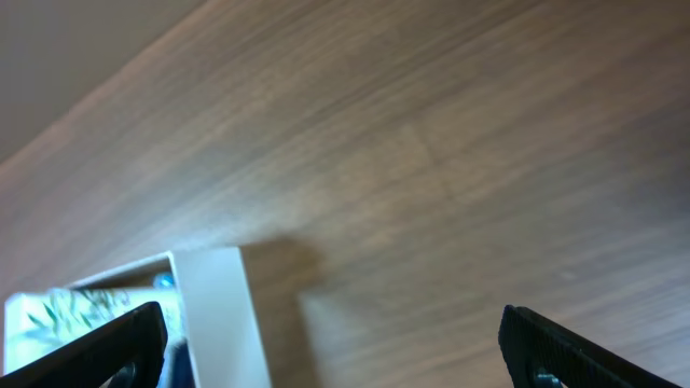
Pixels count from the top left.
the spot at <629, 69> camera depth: 0.305 metres
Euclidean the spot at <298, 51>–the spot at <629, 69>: 0.326 metres
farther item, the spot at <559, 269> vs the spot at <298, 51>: the spot at <298, 51>
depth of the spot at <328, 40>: 0.397 metres
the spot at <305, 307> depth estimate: 0.373 metres
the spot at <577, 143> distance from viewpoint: 0.311 metres
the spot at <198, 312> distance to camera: 0.314 metres
